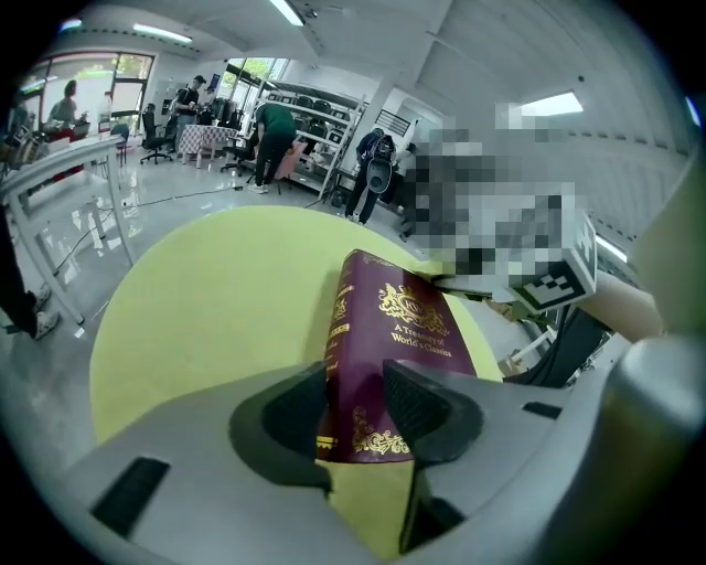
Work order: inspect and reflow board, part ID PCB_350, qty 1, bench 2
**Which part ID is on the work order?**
PCB_350

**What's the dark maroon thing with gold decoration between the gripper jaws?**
It's a hardcover-style book titled A Treasury of World's Classics.

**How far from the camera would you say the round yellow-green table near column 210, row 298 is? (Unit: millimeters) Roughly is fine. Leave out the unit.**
124

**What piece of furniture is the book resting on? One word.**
Table

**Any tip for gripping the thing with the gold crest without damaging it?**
Grip gently across the spine, keep it closed

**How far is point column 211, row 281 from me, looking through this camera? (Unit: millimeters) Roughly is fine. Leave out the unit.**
135

